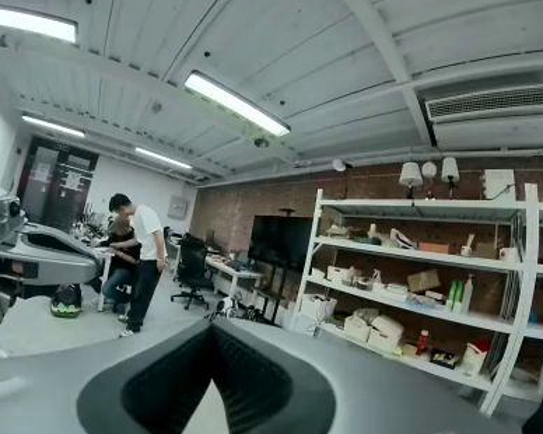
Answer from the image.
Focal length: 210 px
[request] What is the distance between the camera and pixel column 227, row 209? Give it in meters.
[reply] 4.745m.
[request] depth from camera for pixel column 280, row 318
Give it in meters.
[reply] 3.144m.
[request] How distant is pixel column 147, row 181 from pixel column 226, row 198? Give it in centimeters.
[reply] 228.1cm.
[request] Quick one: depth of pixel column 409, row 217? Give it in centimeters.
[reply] 225.0cm.
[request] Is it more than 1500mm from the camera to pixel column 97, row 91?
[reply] Yes.
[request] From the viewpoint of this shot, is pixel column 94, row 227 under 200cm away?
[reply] No.
